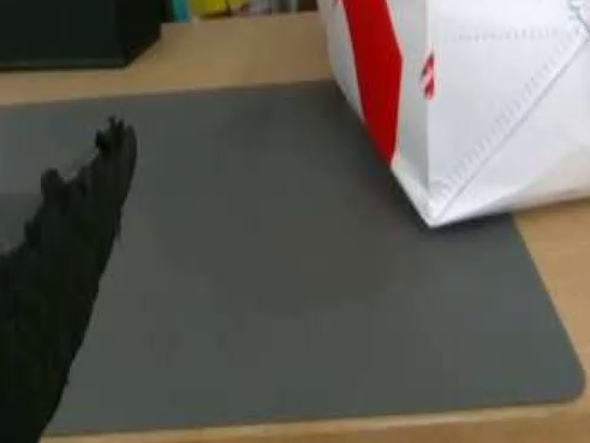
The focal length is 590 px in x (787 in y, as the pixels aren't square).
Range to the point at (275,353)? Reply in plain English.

The point at (275,353) lies at roughly 0.337 m from the camera.

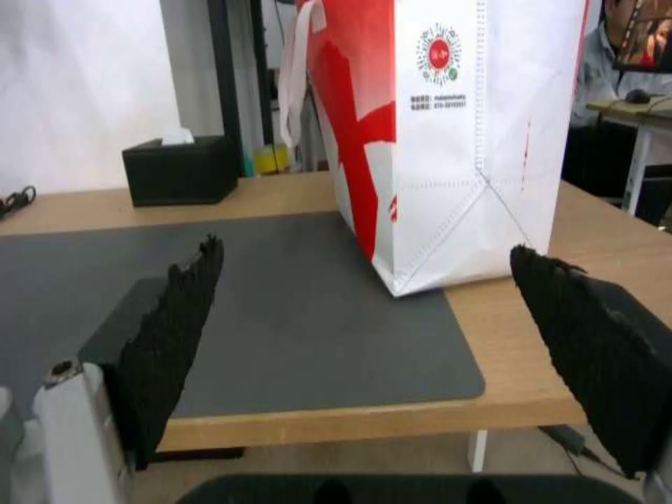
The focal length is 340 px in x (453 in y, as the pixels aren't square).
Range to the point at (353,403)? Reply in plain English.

The point at (353,403) lies at roughly 0.295 m from the camera.

